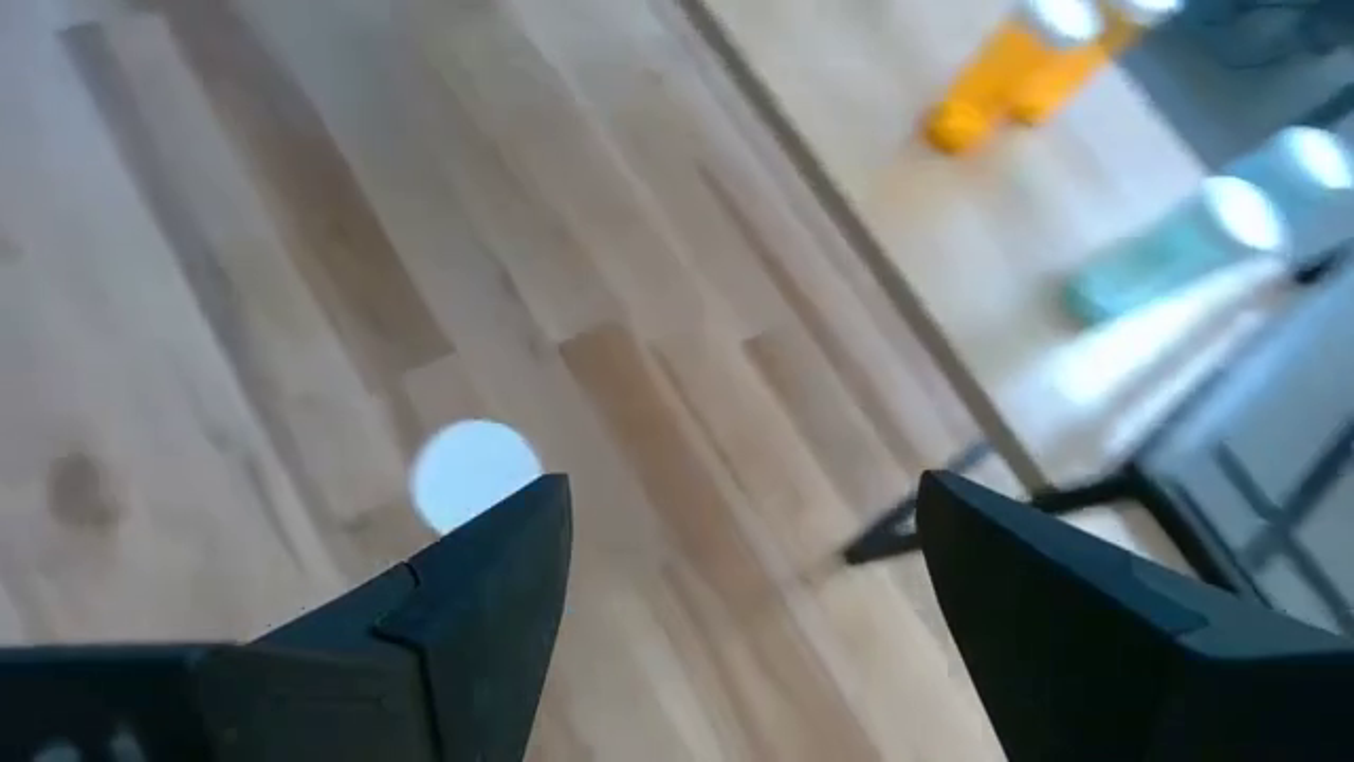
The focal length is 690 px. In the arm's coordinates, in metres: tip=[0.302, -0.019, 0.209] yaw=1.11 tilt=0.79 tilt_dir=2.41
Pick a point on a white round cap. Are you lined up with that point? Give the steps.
White round cap: pixel (477, 464)
Going straight down, the gripper lands at: (581, 606)
Offset right in the image ≈ -0.050 m
Offset up in the image ≈ 0.044 m
Image right, in the arm's axes = (cos(yaw), sin(yaw)) = (cos(1.11), sin(1.11)) = (0.445, 0.896)
Image up, in the arm's axes = (-sin(yaw), cos(yaw)) = (-0.896, 0.445)
Move = offset right × image right + offset up × image up = -0.050 × (0.445, 0.896) + 0.044 × (-0.896, 0.445) = (-0.062, -0.025) m
Target = tip + move = (0.302, -0.019) + (-0.062, -0.025) = (0.240, -0.044) m
Length of the move = √((-0.062)² + (-0.025)²) = 0.067 m
Lined up (within 0.02 m)? 0.067 ≥ 0.02, so no
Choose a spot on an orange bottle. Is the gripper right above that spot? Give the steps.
Orange bottle: pixel (1012, 53)
Going straight down, the gripper lands at: (581, 606)
Offset right in the image ≈ 0.110 m
Offset up in the image ≈ 0.166 m
Image right, in the arm's axes = (cos(yaw), sin(yaw)) = (cos(1.11), sin(1.11)) = (0.445, 0.896)
Image up, in the arm's axes = (-sin(yaw), cos(yaw)) = (-0.896, 0.445)
Move = offset right × image right + offset up × image up = 0.110 × (0.445, 0.896) + 0.166 × (-0.896, 0.445) = (-0.100, 0.172) m
Target = tip + move = (0.302, -0.019) + (-0.100, 0.172) = (0.202, 0.153) m
Length of the move = √((-0.100)² + 0.172²) = 0.199 m
Lined up (within 0.02 m)? 0.199 ≥ 0.02, so no
